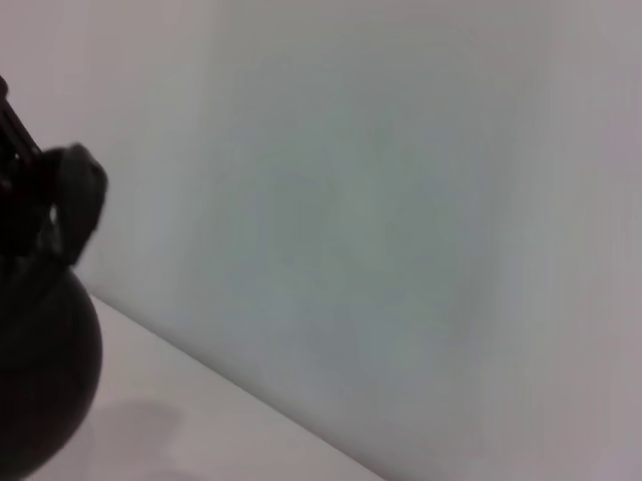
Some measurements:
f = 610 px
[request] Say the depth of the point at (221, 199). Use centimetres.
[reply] 46.0 centimetres.
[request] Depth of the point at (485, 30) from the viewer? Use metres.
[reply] 0.318 metres.
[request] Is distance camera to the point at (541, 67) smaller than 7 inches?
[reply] No.
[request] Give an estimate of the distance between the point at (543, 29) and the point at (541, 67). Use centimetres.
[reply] 1.8 centimetres.
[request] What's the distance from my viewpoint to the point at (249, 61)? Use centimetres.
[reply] 41.8 centimetres.
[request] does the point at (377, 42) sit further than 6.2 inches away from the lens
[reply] Yes.
